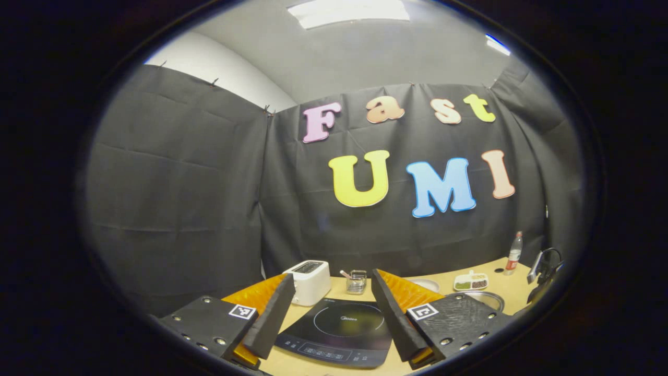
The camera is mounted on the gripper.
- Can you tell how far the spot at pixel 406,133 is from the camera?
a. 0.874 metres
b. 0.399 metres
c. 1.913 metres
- a.
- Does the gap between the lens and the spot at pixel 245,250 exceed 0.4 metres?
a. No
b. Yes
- b.
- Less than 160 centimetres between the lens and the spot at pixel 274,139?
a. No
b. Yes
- b.
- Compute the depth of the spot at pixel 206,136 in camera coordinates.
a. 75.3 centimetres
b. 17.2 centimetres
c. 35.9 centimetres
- a.
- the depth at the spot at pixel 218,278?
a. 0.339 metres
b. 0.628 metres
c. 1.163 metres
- b.
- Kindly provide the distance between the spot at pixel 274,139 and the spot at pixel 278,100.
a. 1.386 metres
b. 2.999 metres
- a.
